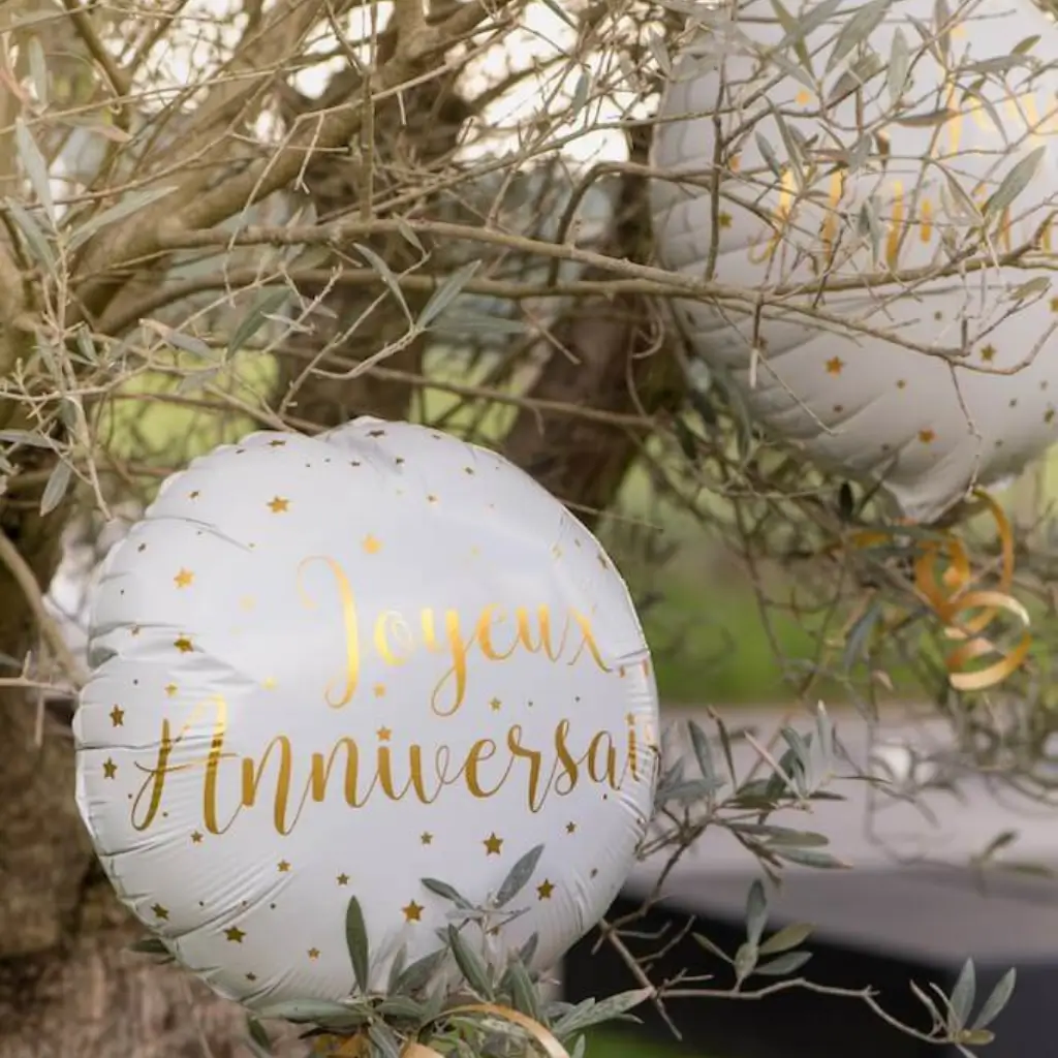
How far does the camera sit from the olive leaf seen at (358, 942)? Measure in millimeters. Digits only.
1442
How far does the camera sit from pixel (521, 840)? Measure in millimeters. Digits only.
1496
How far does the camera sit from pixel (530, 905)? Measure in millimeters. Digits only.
1513
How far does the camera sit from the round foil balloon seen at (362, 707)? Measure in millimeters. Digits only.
1440
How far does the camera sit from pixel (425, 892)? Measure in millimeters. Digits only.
1470
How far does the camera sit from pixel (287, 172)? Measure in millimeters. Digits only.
1642
